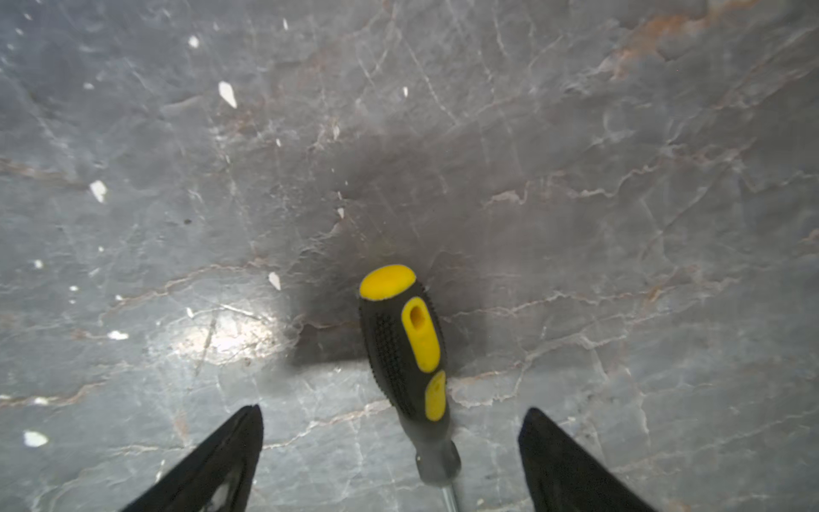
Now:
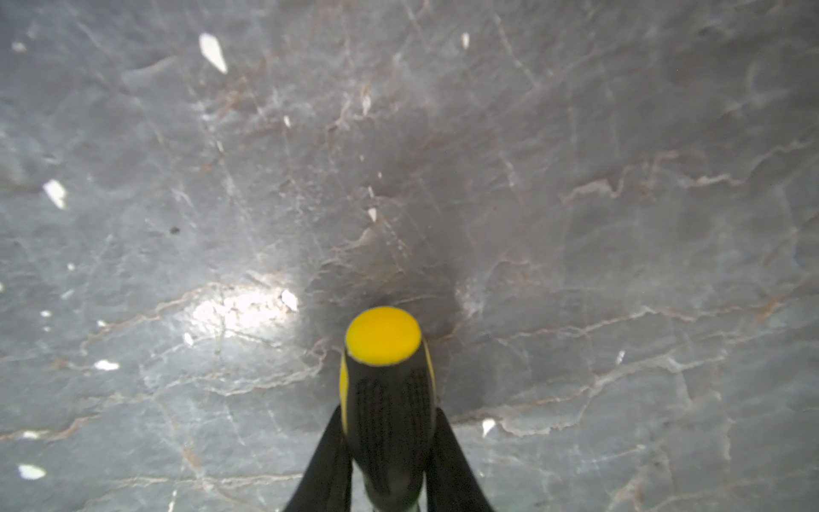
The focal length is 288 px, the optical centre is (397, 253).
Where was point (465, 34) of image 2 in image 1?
[405, 87]
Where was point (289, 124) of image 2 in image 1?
[280, 145]
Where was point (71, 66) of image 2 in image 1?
[124, 100]
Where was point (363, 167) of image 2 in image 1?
[334, 177]
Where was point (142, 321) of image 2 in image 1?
[153, 296]
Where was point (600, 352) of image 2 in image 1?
[527, 329]
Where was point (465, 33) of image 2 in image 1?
[405, 87]
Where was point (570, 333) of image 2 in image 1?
[500, 313]
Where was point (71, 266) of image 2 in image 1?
[101, 249]
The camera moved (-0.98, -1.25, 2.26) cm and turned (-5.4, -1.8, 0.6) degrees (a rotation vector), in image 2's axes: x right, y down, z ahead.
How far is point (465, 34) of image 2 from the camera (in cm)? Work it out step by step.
Same point in image 1: (405, 87)
Lens distortion: small, but non-square pixels can throw off triangulation
Depth by eye: about 6.1 cm
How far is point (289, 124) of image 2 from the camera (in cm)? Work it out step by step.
Same point in image 1: (280, 145)
Lens distortion: small
With the camera's turn undone = (280, 145) rotated by (5.4, 1.8, -0.6) degrees = (285, 116)
Disparity in y = 116 - 124 = -8 px, too small to triangulate
Depth by eye: about 6.5 cm
